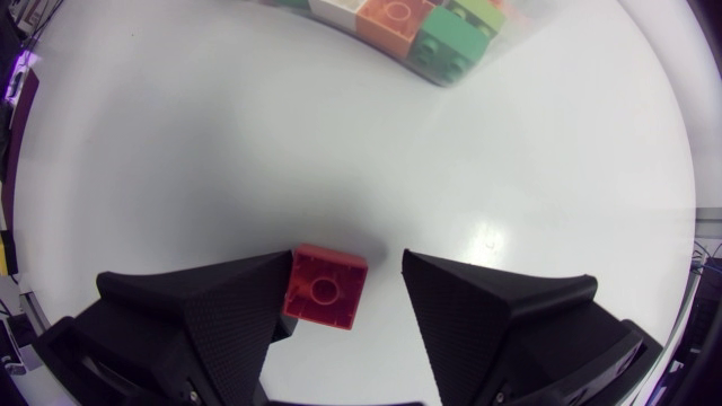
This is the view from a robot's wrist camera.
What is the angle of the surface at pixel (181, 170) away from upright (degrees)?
90
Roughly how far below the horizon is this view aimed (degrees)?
88
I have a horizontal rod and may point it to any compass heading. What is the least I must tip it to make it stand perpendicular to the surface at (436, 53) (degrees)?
5
